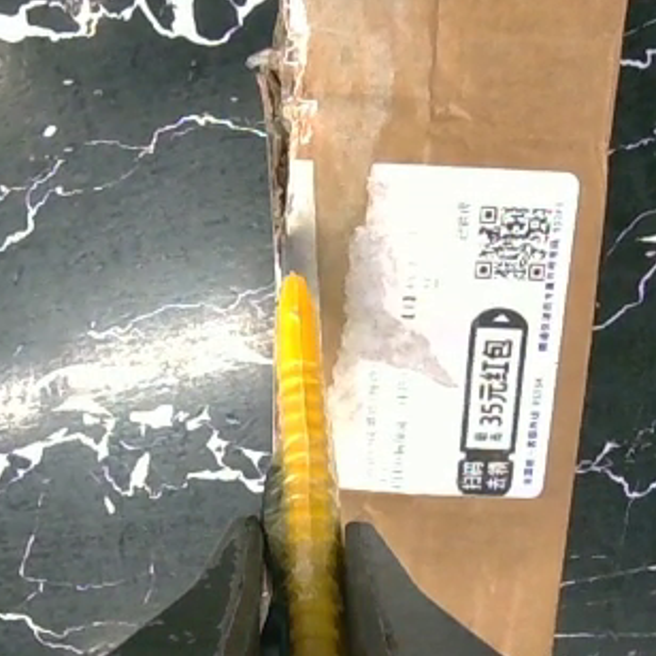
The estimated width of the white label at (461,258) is 5 centimeters.
